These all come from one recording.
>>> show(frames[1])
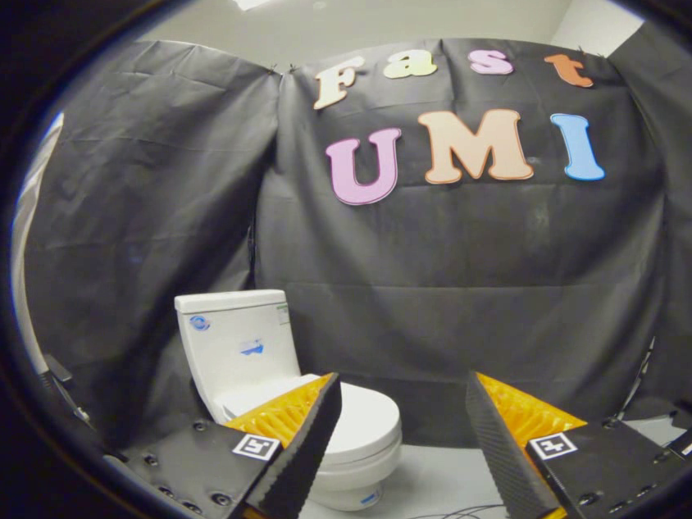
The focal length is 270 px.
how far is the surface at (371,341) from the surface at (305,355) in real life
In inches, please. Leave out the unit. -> 11.8
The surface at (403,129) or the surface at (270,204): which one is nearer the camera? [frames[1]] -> surface at (403,129)
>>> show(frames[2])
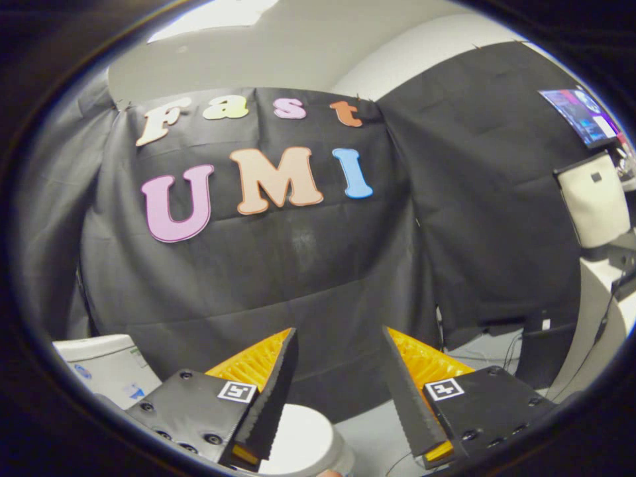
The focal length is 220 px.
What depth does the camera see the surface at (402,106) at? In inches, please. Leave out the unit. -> 41.6
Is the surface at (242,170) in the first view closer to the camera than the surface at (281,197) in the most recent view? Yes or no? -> No.
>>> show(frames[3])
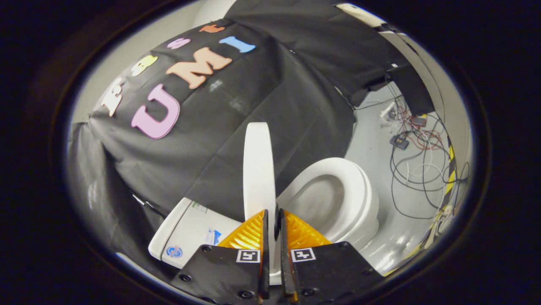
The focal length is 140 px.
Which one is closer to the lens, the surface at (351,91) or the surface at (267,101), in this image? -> surface at (267,101)
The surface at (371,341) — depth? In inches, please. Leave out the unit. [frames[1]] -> 35.0
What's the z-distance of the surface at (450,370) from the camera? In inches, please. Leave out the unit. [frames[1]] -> 29.8
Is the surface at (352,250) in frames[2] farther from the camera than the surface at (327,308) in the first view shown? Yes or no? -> No.
